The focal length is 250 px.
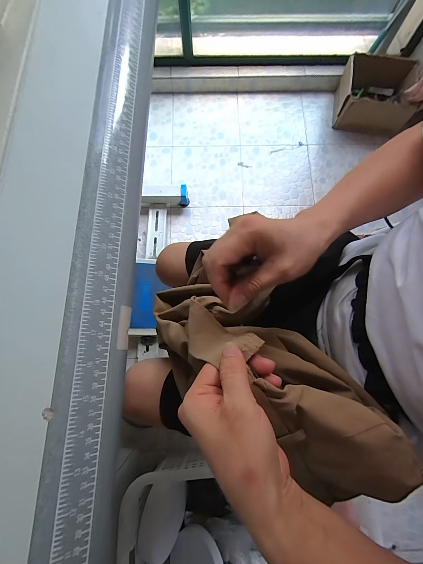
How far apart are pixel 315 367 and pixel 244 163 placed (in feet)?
3.177

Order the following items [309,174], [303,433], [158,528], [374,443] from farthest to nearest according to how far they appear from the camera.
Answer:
[309,174] > [158,528] > [303,433] > [374,443]

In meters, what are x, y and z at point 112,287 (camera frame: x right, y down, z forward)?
(-0.089, 0.005, 0.227)

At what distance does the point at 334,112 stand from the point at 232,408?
4.435 feet

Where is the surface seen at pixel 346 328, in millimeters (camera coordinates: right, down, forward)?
(172, 60, 322)

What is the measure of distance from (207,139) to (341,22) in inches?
28.97

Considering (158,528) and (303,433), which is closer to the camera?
(303,433)

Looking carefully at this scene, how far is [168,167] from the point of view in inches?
43.08

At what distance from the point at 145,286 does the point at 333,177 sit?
2.932ft

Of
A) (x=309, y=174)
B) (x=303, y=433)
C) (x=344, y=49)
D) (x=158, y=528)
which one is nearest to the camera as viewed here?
(x=303, y=433)

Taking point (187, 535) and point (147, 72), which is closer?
point (187, 535)

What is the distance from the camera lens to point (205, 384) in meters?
0.215

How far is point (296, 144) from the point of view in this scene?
1.125m

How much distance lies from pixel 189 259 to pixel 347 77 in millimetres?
1210

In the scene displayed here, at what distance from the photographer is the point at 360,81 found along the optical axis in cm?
110.1

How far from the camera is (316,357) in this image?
0.321 meters

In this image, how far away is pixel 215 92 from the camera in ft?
3.851

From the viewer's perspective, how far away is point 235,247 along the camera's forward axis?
0.228m

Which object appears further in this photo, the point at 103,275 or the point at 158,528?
the point at 158,528

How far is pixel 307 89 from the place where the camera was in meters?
1.175

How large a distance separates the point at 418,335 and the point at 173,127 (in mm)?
1205

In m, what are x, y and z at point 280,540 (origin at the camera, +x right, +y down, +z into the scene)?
(0.043, 0.164, 0.157)

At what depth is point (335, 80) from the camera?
3.754ft
